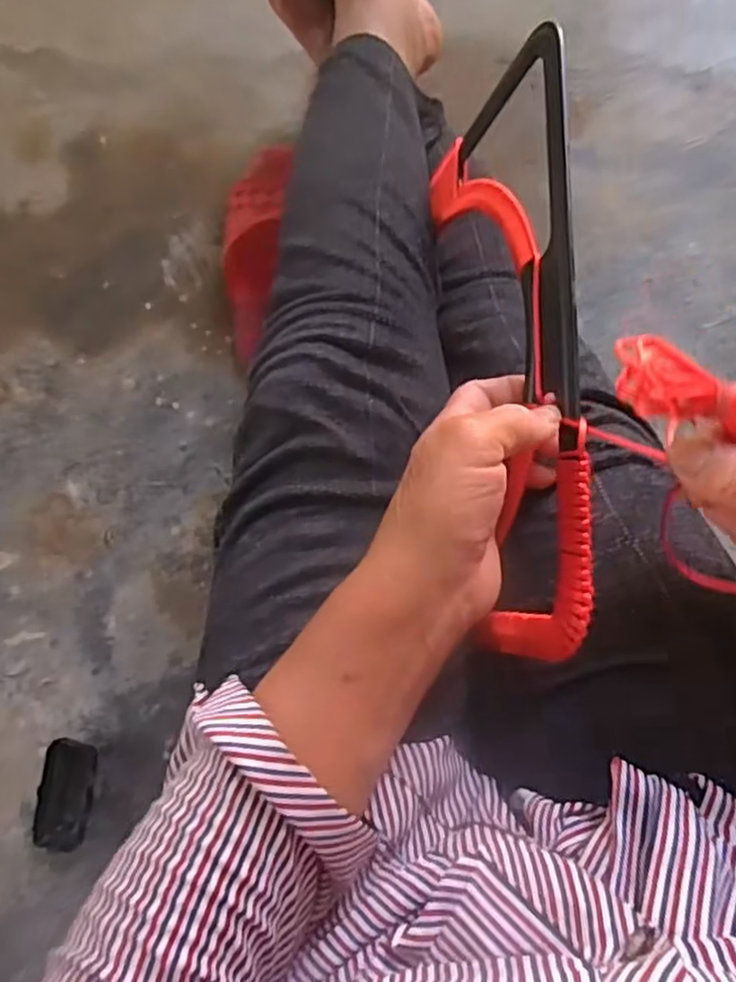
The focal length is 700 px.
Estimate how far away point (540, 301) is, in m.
0.385
